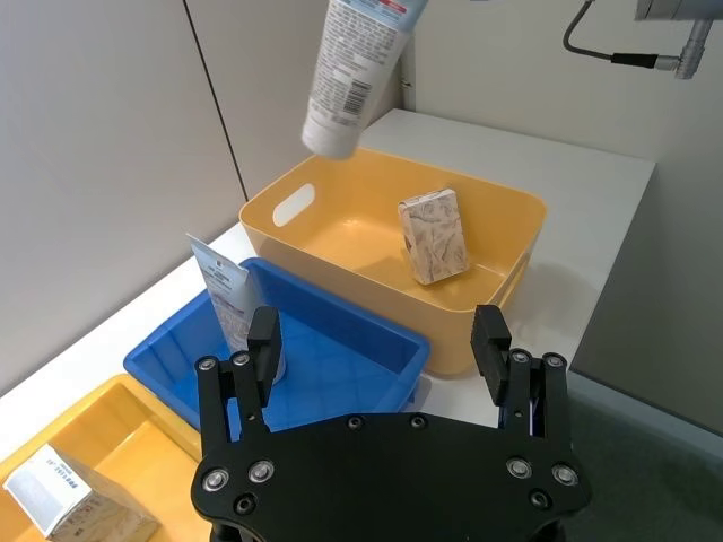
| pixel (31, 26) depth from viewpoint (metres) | 0.367 |
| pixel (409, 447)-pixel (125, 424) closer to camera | pixel (409, 447) |
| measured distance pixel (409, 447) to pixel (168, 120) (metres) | 0.519 |
